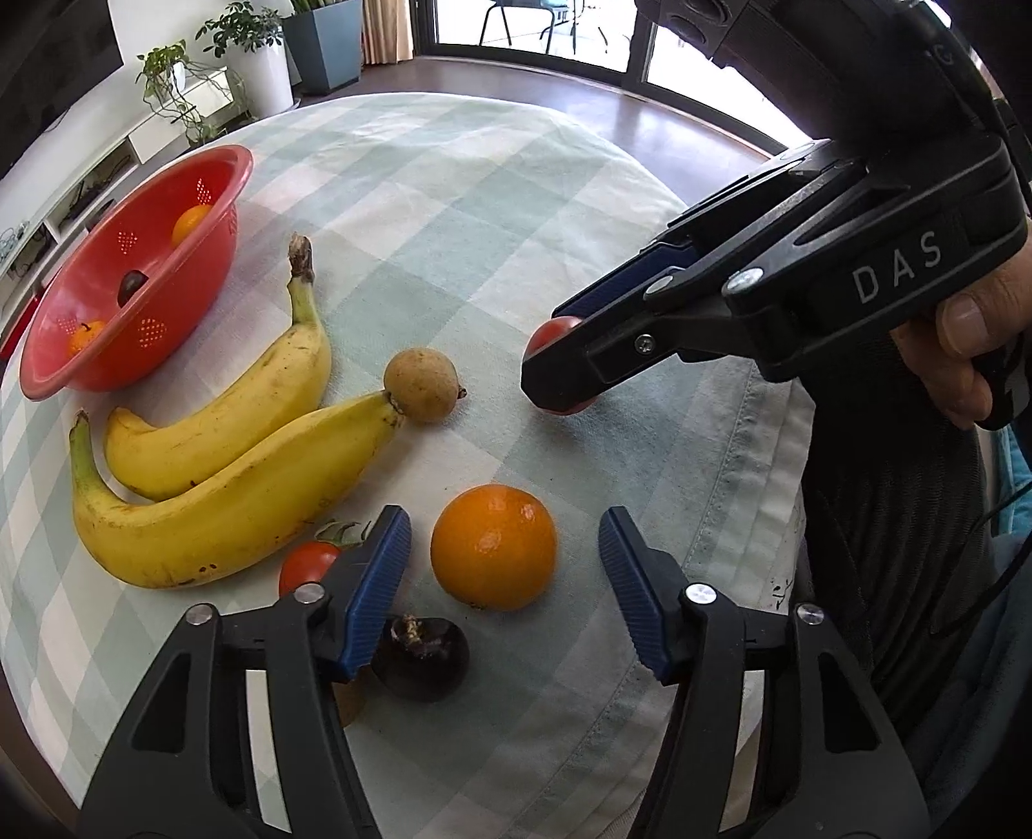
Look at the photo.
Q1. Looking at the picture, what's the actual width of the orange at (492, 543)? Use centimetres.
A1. 3.5 centimetres.

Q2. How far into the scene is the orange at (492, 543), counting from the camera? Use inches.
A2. 4.0 inches.

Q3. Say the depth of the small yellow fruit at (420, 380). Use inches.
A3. 5.2 inches.

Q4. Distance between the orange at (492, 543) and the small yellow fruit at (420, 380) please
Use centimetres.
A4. 6.0 centimetres.

